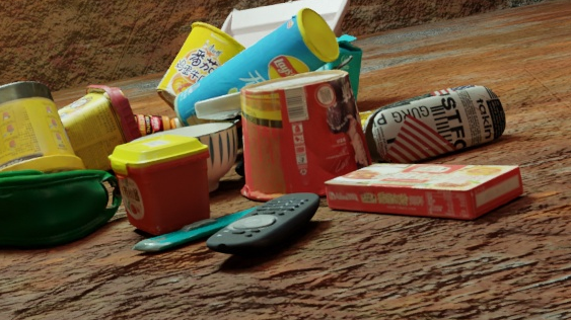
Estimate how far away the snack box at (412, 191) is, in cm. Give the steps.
Edge pixels: (325, 191), (523, 191)
True size ≈ 16.6 cm
Size in the image = 523 − 325 = 198 px
Focal length ≈ 930 px
Depth = focal length × true size ÷ size in the image = 930 × 16.6 ÷ 198 = 78.0 cm
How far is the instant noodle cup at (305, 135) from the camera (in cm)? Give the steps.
Edge pixels: (319, 70), (319, 195)
True size ≈ 12.5 cm
Size in the image = 195 − 70 = 125 px
Depth = focal length × true size ÷ size in the image = 930 × 12.5 ÷ 125 = 93.0 cm
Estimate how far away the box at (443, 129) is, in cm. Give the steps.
Edge pixels: (366, 143), (503, 106)
True size ≈ 15.2 cm
Size in the image = √((503 − 366)² + (143 − 106)²) = 142 px
Depth = focal length × true size ÷ size in the image = 930 × 15.2 ÷ 142 = 99.5 cm
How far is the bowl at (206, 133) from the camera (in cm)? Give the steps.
Edge pixels: (149, 134), (237, 134)
True size ≈ 9.3 cm
Size in the image = 237 − 149 = 88 px
Depth = focal length × true size ÷ size in the image = 930 × 9.3 ÷ 88 = 98.3 cm
